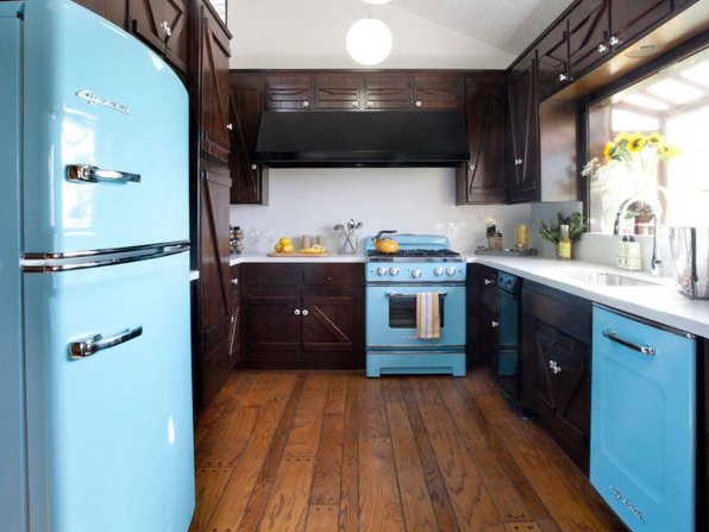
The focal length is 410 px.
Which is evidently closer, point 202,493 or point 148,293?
point 148,293

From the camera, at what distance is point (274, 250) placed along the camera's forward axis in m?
3.84

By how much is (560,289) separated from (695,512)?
97 centimetres

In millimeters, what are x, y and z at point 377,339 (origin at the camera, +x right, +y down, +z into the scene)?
(179, 566, 3208)

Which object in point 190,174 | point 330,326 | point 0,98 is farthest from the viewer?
point 330,326

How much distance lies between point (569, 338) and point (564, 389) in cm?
26

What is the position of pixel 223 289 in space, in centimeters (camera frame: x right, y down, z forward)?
(-85, 15, 264)

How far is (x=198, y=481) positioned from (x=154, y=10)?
2184 millimetres

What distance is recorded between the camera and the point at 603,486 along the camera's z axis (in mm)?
1609

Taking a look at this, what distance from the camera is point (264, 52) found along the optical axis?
148 inches

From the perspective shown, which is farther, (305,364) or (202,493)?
(305,364)

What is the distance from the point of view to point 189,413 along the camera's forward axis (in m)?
1.50

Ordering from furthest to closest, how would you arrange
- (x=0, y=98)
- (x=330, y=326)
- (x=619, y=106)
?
(x=330, y=326), (x=619, y=106), (x=0, y=98)

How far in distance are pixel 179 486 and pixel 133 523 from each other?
302mm

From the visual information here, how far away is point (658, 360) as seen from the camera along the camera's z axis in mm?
1294

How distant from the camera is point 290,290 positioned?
3.33 metres

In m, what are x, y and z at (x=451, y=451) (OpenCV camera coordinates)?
(0.50, 0.95, 2.16)

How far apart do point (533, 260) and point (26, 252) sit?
116 inches

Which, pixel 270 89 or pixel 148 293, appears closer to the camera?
pixel 148 293

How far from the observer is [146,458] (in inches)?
45.9

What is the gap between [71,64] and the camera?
870 millimetres

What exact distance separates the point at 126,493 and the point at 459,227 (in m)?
3.35

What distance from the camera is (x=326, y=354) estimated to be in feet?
11.0
